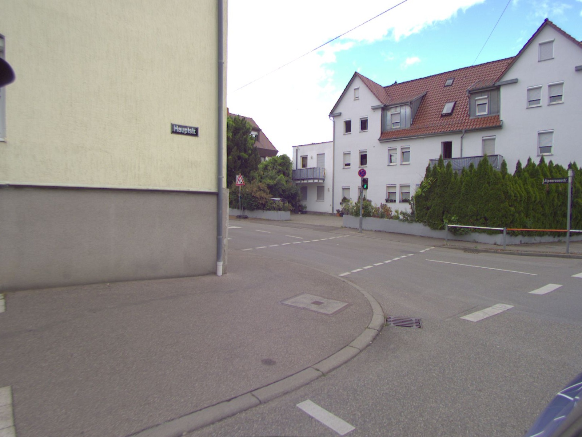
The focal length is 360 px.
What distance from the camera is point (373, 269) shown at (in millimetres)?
9212

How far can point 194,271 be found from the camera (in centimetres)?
685

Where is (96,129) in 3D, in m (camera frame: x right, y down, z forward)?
(-3.17, -1.39, 5.76)

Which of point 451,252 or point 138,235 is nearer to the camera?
point 138,235

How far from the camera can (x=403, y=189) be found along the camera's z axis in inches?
1144

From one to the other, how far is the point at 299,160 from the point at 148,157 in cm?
3029

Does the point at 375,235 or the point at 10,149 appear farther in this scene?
the point at 375,235

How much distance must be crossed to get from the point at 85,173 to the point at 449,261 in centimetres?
972

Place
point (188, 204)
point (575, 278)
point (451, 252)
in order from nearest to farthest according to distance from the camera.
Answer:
point (188, 204) < point (575, 278) < point (451, 252)

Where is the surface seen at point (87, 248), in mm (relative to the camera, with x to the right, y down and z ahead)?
(-3279, 462, 5700)

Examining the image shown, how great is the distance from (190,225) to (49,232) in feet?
7.41

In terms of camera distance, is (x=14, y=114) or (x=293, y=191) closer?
(x=14, y=114)

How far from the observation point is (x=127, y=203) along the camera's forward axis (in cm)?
605

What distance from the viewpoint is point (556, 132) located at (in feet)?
74.1

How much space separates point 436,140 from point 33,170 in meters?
26.8

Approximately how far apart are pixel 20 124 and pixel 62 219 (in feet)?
4.73

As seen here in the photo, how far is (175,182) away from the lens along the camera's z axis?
6.62m

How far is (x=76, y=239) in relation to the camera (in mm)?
5611

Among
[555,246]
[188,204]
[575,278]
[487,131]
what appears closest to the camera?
[188,204]

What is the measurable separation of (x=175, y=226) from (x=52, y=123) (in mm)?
2463

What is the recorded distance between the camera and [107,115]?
5860 mm

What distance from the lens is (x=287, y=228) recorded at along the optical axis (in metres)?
18.6

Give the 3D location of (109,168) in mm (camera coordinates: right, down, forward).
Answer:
(-3034, -807, 5912)
